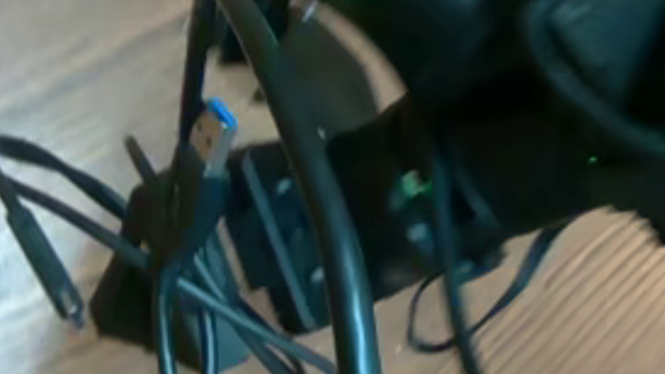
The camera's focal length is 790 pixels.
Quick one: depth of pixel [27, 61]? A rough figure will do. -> About 46 cm
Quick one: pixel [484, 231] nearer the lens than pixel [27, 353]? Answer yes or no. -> Yes
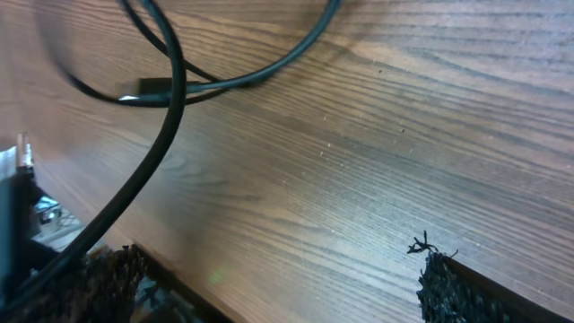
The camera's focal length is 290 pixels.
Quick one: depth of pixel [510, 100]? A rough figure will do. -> About 17 cm
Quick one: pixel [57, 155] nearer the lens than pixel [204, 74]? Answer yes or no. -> No
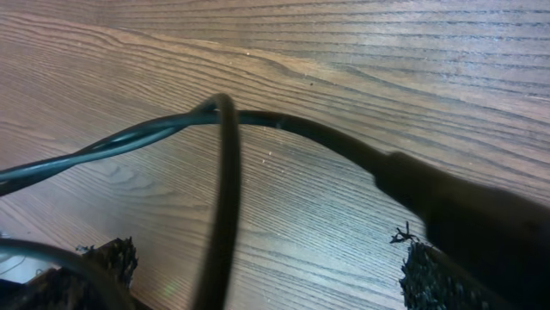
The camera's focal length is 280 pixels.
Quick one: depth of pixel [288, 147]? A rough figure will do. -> About 24 cm
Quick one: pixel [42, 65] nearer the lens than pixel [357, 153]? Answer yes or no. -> No
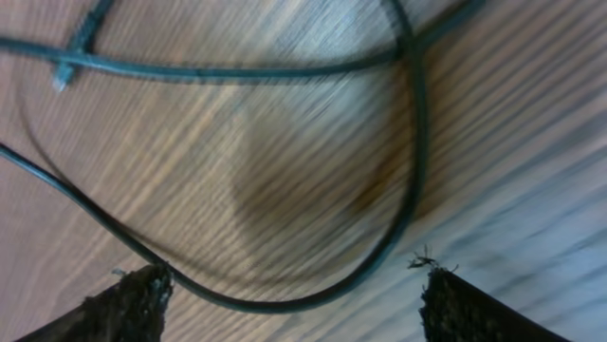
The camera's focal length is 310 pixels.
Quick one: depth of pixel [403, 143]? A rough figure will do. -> About 11 cm
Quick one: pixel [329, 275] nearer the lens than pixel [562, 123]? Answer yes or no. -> No
